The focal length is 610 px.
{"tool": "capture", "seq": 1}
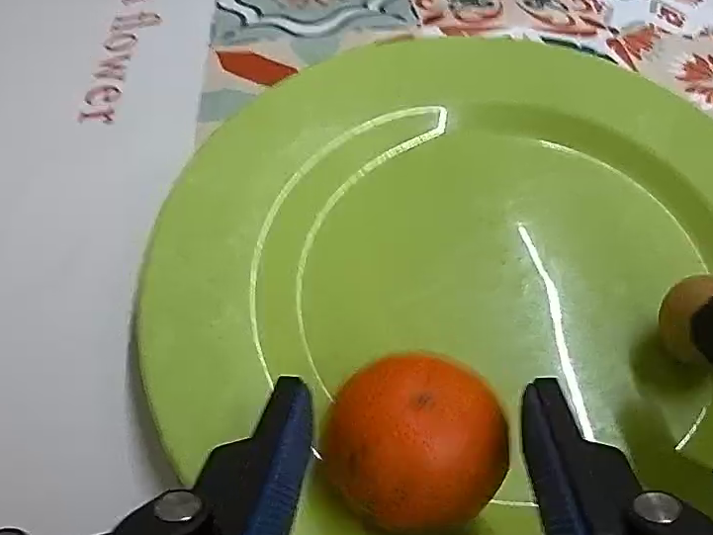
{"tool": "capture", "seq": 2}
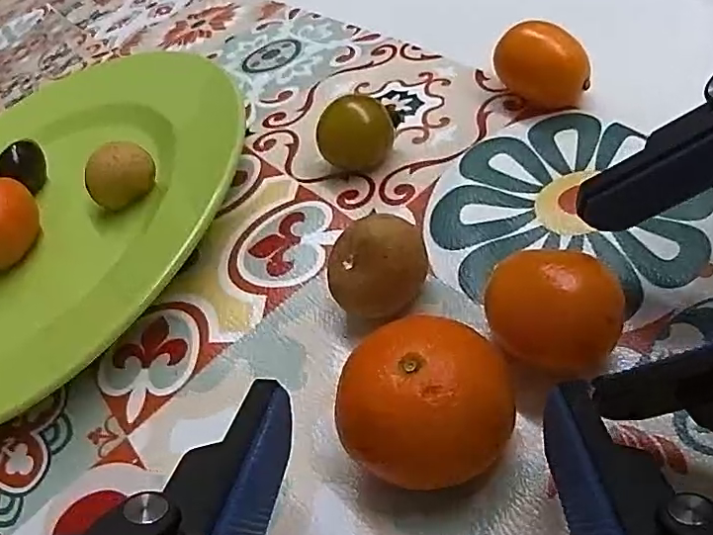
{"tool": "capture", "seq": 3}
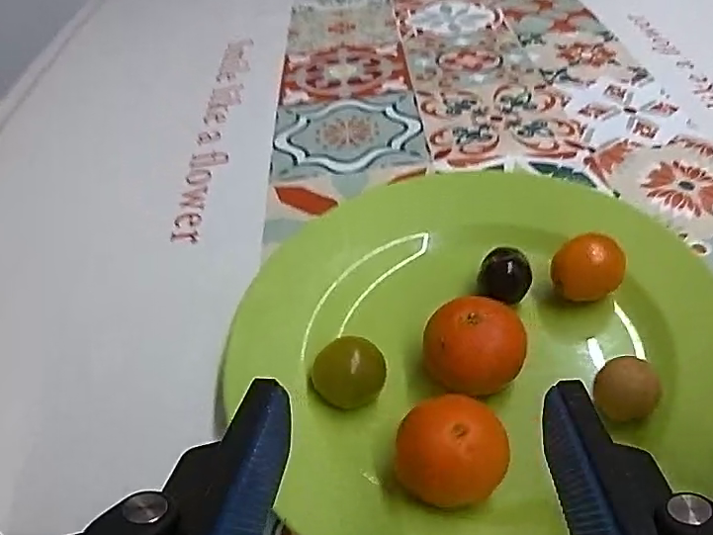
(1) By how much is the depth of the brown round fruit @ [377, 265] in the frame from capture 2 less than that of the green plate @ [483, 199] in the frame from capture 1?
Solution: 4.6 cm
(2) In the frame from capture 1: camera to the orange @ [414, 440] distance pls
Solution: About 10.5 cm
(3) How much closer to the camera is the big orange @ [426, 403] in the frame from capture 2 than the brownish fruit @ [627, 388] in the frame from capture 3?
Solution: 9.6 cm
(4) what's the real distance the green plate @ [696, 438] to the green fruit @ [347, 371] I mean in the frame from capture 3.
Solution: About 13.7 cm
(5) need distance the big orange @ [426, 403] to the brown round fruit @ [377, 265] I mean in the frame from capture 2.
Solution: About 4.8 cm
